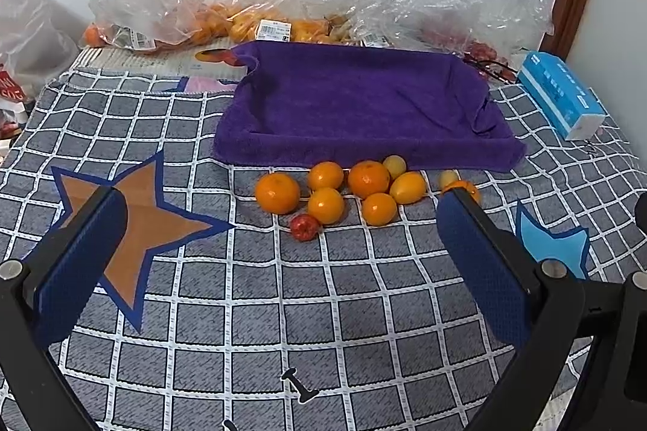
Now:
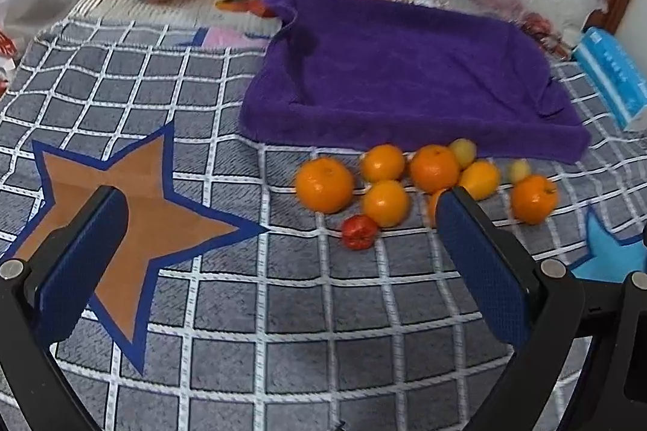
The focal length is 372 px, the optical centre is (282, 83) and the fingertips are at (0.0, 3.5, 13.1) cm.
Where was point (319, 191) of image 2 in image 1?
[272, 197]
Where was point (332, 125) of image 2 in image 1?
[284, 148]
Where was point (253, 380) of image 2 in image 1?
[222, 335]
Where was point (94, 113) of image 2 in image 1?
[100, 145]
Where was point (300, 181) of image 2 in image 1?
[258, 191]
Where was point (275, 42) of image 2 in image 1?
[241, 86]
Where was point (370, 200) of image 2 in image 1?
[312, 203]
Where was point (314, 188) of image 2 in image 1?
[268, 195]
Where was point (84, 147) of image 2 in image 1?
[93, 171]
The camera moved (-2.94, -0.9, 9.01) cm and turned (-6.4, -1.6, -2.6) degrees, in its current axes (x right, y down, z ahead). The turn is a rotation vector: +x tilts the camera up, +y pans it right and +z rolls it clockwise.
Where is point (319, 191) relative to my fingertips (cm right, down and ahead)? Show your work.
Same point in image 1: (272, 197)
Lens distortion: small
With the camera's turn undone = (272, 197) rotated by (6.4, 1.6, 2.6) degrees = (278, 153)
Parallax in x = 278 - 319 = -41 px
Pixels from centre = 278 - 282 = -4 px
Depth = (focal length * move right - pixels from centre * move ahead) / parallax = (372 * (-2.94) - (-4) * 9.01) / (-41) = (-1093.68 - (-36.04)) / (-41) = -1057.64 / (-41) = 25.8 cm
Right of the camera ~ 2.6 cm
Down from the camera ~ 7.7 cm
From the fingertips = (right, down, depth) - fingertips = (2.6, 7.7, 25.8) - (0.0, 3.5, 13.1) = (2.6, 4.2, 12.7) cm
Is that point where the fingertips would close? no
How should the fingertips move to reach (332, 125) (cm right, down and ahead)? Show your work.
Same point in image 1: (284, 148)
Lens distortion: small
With the camera's turn undone = (284, 148) rotated by (6.4, 1.6, 2.6) degrees = (292, 106)
Parallax in x = 292 - 332 = -40 px
Pixels from centre = 292 - 282 = 10 px
Depth = (focal length * move right - pixels from centre * move ahead) / parallax = (372 * (-2.94) - 10 * 9.01) / (-40) = (-1093.68 - 90.1) / (-40) = -1183.78 / (-40) = 29.6 cm
Right of the camera = (x - centre x) * depth / focal length = (332 - 282) * 29.6 / 372 = 4.0 cm
Down from the camera = (y - centre y) * depth / focal length = (125 - 83) * 29.6 / 372 = 3.3 cm
From the fingertips = (right, down, depth) - fingertips = (4.0, 3.3, 29.6) - (0.0, 3.5, 13.1) = (4.0, -0.2, 16.5) cm
Is that point where the fingertips would close? no
